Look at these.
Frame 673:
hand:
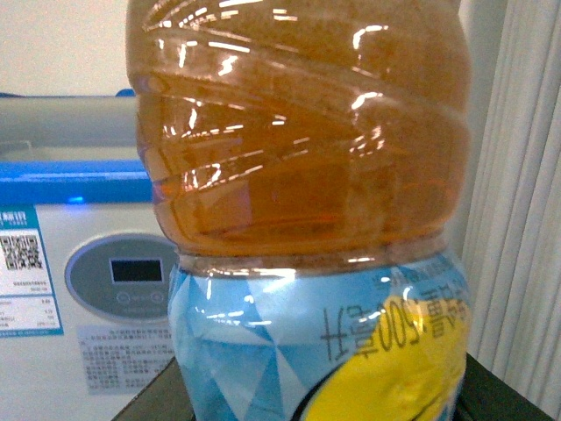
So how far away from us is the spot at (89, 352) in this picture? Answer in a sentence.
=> The spot at (89, 352) sits about 25.0 cm away.
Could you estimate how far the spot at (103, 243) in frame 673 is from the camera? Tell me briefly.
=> 22.0 cm, roughly.
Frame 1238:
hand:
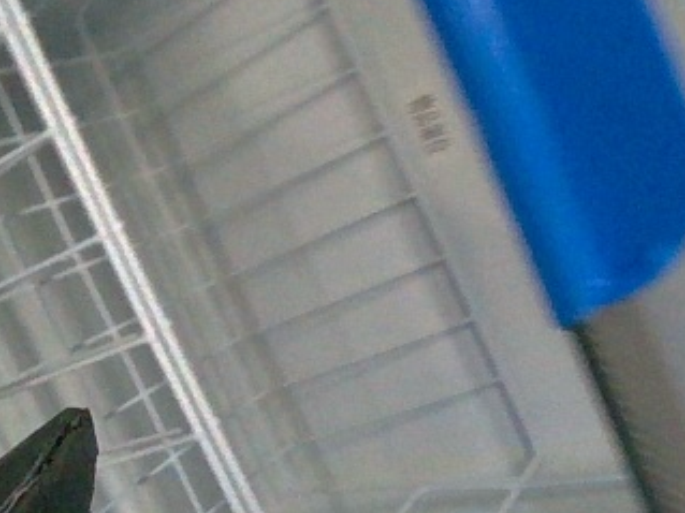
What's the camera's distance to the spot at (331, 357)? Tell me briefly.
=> Roughly 54.6 cm.
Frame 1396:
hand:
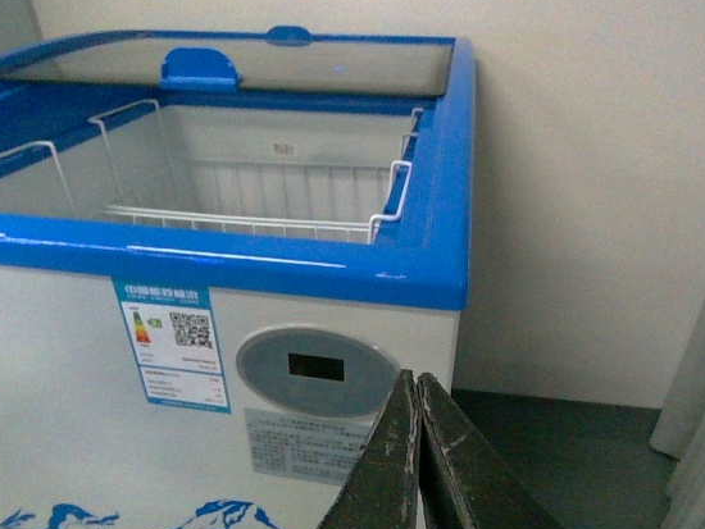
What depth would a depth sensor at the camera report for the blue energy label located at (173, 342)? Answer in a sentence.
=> The depth is 34.6 cm.
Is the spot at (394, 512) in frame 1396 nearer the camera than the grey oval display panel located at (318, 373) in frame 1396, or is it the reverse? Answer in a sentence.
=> The spot at (394, 512) in frame 1396 is closer.
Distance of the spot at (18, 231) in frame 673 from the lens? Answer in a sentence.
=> The spot at (18, 231) in frame 673 sits about 21.7 cm away.
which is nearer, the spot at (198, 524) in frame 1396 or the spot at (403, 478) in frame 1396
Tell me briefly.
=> Should be the spot at (403, 478) in frame 1396.
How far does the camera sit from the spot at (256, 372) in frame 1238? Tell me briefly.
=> About 57.2 cm.
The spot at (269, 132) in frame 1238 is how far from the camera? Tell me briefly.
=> Somewhere near 53.2 cm.
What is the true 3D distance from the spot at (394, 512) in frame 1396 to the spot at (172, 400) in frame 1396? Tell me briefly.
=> Just about 34.6 cm.
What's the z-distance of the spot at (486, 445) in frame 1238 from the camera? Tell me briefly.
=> 50.6 cm, roughly.
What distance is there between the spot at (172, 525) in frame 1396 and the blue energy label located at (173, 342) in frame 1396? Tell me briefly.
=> Straight line: 21.9 cm.
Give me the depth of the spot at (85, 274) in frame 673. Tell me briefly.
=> Depth: 22.6 cm.
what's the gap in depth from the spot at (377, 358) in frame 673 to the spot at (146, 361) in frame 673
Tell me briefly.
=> 18.7 cm, approximately.
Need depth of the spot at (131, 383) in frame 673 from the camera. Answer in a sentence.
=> The camera is 26.2 cm from the spot at (131, 383) in frame 673.
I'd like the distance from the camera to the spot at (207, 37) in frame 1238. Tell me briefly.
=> About 53.3 cm.
